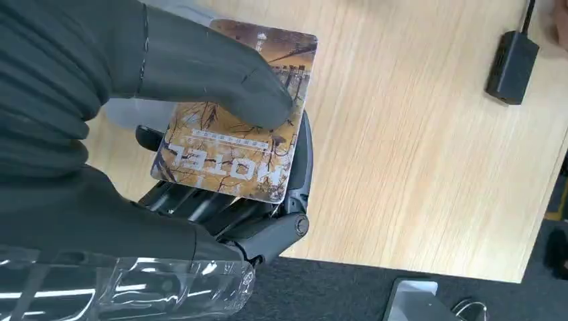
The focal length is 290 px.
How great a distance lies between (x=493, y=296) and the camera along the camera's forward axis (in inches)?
67.03

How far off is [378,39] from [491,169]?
236mm

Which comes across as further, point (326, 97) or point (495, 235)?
point (495, 235)

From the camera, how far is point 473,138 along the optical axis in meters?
0.340

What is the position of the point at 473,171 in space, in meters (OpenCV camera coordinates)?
(0.229, 0.011, 0.349)

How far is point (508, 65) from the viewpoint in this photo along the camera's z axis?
1.055 feet

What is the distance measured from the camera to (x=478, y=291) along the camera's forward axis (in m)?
1.633

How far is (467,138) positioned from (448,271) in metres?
0.167

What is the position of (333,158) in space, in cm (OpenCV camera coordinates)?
(4.5, -0.3, 26.6)

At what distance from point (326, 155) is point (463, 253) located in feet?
0.822

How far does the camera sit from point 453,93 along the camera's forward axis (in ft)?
1.034

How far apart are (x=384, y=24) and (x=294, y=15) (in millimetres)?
92

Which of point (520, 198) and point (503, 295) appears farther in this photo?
point (503, 295)

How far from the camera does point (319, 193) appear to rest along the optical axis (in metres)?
0.264

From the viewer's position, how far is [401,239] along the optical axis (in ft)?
1.039

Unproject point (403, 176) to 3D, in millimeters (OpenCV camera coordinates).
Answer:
(125, 15, 304)

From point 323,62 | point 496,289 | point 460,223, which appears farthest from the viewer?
point 496,289

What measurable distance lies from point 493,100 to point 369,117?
0.185 metres

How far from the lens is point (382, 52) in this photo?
270 millimetres

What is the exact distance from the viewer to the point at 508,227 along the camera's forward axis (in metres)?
0.398

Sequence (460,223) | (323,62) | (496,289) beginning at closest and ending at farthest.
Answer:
(323,62) → (460,223) → (496,289)

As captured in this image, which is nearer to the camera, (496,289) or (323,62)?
(323,62)

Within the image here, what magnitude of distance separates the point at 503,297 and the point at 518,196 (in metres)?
1.857
